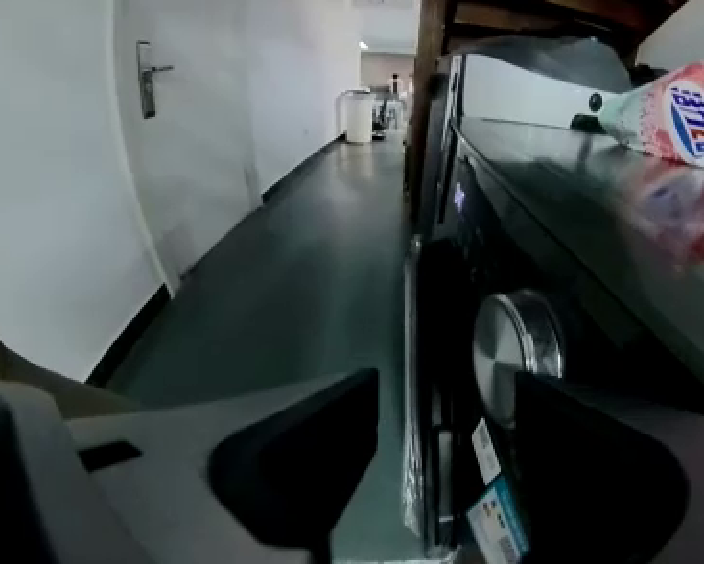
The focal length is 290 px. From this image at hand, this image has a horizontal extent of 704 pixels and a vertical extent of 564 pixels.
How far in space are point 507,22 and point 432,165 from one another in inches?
45.15

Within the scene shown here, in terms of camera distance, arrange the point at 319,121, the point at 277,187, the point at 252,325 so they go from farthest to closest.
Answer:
1. the point at 319,121
2. the point at 277,187
3. the point at 252,325

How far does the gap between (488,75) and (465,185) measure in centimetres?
62.0

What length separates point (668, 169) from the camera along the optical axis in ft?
0.609

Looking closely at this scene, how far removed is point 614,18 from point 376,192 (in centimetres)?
221.7

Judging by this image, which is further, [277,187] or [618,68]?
[277,187]

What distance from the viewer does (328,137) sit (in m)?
3.928

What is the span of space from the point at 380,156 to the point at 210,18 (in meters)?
2.715

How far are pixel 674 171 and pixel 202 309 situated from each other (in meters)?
1.636

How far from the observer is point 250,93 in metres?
1.894

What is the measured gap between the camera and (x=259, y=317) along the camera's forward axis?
133.7 centimetres

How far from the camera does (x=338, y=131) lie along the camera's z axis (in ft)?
14.224

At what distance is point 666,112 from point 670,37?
5.355 feet

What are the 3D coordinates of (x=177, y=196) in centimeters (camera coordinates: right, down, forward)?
(-92.8, -40.6, 144.8)

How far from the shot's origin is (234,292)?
4.875ft

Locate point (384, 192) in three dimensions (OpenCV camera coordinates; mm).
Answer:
(271, -797, 2515)

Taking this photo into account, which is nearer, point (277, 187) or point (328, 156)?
point (277, 187)

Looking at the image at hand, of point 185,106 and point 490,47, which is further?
point 185,106

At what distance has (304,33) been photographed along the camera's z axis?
243.7 centimetres

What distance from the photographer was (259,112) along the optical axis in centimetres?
207.6

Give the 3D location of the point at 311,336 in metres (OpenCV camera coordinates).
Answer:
(-0.167, 0.223, 1.230)

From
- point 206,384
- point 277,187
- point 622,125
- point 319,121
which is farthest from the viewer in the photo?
point 319,121

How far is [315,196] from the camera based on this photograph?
2.487 m
